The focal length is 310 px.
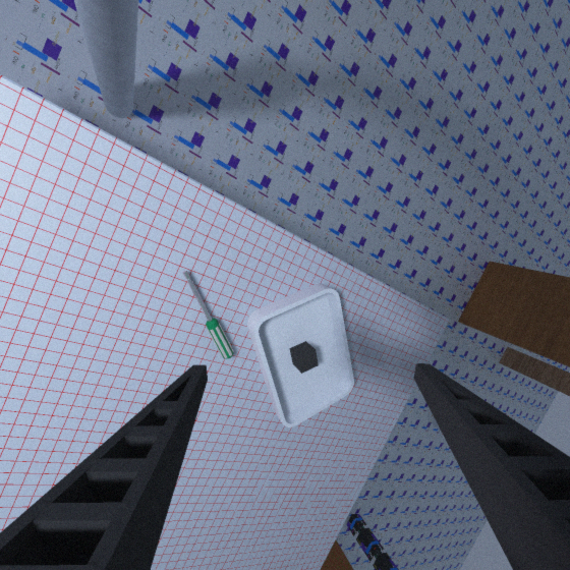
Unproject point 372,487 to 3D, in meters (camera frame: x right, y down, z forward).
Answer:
(0.672, 1.561, 2.384)

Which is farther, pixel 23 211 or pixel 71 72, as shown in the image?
pixel 71 72

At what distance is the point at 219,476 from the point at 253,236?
15.44 inches

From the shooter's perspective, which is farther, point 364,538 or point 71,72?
point 364,538

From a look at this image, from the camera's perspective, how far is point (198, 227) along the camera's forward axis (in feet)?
1.256

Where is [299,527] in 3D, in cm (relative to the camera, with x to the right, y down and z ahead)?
(3.0, 49.4, 62.8)

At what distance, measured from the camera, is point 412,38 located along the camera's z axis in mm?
1498

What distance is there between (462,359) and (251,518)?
94.89 inches

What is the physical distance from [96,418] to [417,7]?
6.662 feet

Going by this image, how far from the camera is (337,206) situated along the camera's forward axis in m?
1.568

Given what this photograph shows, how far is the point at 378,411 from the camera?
0.638m

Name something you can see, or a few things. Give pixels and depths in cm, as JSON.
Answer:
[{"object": "screwdriver", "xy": [212, 325], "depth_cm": 40.7}, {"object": "tray", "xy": [292, 332], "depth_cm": 48.5}, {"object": "cube", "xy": [303, 356], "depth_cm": 46.8}]

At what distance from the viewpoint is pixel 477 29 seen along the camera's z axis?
1653 mm

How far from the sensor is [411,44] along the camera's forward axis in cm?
150.4

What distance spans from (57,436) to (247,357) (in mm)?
250

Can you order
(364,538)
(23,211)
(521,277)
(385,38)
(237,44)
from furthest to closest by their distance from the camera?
(364,538)
(521,277)
(385,38)
(237,44)
(23,211)

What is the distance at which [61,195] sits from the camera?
315mm

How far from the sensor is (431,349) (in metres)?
0.660
